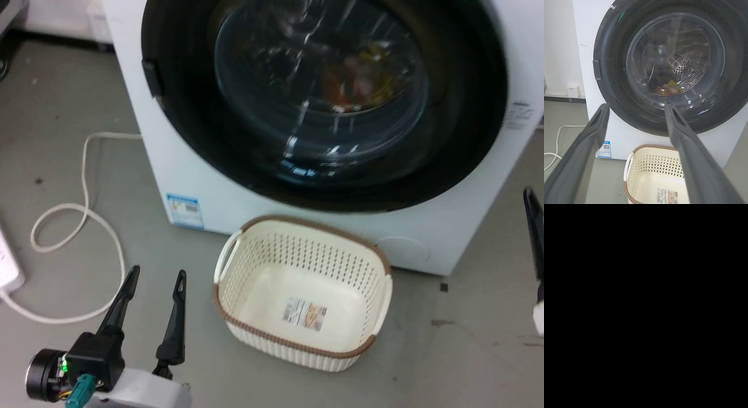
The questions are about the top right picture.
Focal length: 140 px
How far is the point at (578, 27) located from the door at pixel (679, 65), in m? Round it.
approx. 0.34 metres
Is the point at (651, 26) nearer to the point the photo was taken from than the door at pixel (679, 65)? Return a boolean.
true
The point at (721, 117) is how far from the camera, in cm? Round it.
approx. 47 centimetres
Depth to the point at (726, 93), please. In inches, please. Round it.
approx. 17 inches
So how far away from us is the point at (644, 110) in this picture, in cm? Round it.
approx. 50 centimetres
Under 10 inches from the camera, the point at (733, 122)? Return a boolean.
false
